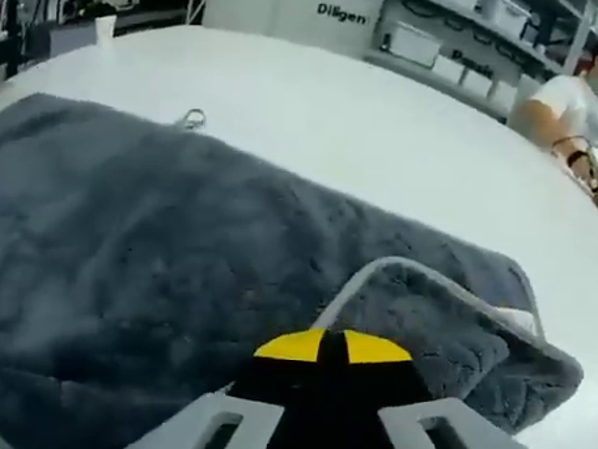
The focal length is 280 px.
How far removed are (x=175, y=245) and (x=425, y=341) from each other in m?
0.148

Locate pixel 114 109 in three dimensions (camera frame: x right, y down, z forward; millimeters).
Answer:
(-221, -128, 251)

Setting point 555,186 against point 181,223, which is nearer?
point 181,223

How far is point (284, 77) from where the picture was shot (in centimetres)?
46.0

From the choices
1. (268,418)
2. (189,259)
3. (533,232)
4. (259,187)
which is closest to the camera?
(268,418)

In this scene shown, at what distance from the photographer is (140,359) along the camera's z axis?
0.334 feet

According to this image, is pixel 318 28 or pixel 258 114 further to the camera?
pixel 318 28

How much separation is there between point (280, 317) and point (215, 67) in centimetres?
47.8

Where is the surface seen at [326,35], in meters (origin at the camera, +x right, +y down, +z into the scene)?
(0.220, -1.739, 2.122)

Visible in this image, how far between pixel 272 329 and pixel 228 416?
6.3cm

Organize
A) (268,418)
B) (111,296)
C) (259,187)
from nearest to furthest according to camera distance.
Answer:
(268,418), (111,296), (259,187)

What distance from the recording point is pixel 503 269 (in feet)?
0.622

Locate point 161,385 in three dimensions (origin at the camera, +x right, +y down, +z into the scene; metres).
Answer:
(-0.062, 0.072, 0.097)

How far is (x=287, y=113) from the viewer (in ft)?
1.102

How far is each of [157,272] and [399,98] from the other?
591 mm

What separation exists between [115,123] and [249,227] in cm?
19.7

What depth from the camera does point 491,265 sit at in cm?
19.0

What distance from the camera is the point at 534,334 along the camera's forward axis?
13.8cm

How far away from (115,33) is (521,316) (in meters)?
2.566

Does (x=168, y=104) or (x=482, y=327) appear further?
(x=168, y=104)

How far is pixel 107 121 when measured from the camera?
0.743 ft

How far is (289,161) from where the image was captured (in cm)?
25.3

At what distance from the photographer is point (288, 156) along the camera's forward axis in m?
0.258
